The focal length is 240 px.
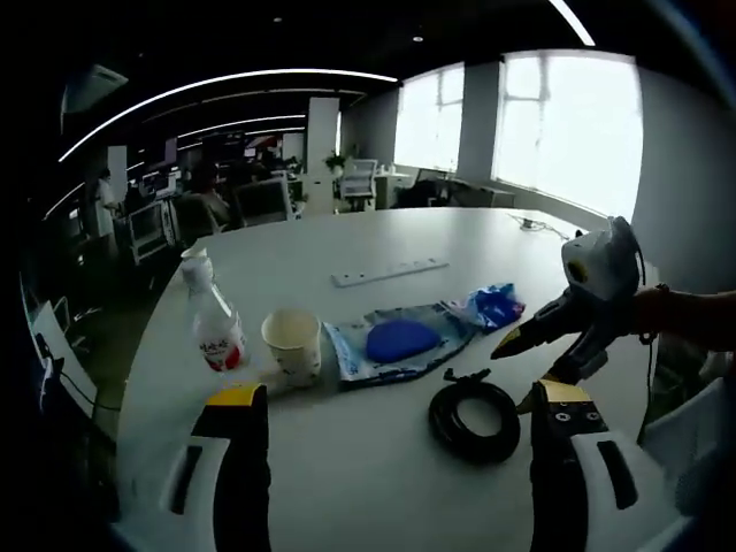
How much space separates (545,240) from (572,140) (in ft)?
5.565

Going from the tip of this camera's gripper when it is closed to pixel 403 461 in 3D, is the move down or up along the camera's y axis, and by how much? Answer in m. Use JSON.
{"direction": "down", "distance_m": 0.127}

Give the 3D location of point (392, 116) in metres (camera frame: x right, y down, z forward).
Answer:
(0.008, -3.164, 3.832)

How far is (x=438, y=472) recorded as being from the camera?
184 millimetres

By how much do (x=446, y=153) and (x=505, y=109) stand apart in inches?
46.06

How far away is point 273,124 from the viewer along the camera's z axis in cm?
461.2

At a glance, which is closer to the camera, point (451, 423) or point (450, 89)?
point (451, 423)

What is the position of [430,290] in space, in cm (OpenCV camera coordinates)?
(7.8, 1.4, 49.1)

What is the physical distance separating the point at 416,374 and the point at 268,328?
191 mm

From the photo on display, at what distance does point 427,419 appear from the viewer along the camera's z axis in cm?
24.1

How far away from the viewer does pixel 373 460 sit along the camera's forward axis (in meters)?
0.194

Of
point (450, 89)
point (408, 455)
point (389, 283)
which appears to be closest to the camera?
point (408, 455)

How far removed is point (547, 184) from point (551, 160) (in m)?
0.266

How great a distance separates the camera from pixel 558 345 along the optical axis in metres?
0.346

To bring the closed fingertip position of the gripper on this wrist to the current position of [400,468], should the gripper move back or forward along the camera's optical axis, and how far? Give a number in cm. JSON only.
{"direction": "forward", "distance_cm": 6.3}

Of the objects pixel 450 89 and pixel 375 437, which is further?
pixel 450 89

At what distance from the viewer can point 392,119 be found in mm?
3848

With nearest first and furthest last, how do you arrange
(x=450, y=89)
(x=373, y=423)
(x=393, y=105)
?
1. (x=373, y=423)
2. (x=450, y=89)
3. (x=393, y=105)

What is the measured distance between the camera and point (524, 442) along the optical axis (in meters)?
0.203

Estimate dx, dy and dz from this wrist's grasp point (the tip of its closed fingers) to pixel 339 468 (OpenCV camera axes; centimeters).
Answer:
(-4.8, 12.9, 5.8)

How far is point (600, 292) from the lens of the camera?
0.154m

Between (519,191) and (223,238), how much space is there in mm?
2619

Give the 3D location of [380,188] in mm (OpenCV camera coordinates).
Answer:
(-173, -1358, 3275)

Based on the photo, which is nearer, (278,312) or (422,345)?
(278,312)

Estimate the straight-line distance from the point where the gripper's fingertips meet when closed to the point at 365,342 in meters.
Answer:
0.217

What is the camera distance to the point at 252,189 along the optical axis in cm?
148.1

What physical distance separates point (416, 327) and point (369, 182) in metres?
3.110
